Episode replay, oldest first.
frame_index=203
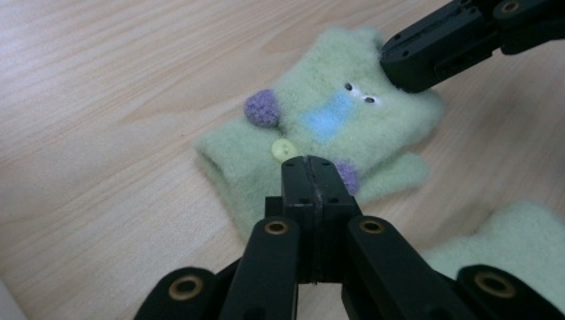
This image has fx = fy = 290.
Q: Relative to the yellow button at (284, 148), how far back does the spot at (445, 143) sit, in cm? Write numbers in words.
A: Four centimetres
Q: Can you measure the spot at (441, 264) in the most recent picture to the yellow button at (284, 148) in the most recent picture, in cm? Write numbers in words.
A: Seven centimetres
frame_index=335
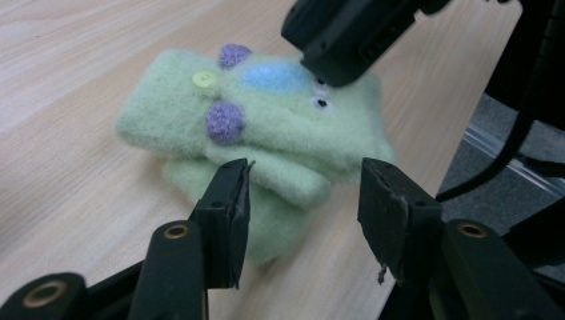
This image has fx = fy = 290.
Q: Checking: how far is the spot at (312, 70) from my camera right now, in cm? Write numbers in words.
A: Twelve centimetres
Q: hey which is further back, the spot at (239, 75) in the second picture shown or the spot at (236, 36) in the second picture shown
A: The spot at (236, 36) in the second picture shown
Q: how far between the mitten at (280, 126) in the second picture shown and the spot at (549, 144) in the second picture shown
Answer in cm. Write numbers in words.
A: One hundred twenty-eight centimetres
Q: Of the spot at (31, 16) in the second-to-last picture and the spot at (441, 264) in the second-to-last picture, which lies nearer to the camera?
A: The spot at (441, 264) in the second-to-last picture
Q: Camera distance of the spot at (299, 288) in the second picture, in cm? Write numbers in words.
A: Thirteen centimetres
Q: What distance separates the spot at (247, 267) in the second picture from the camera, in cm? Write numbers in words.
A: Thirteen centimetres
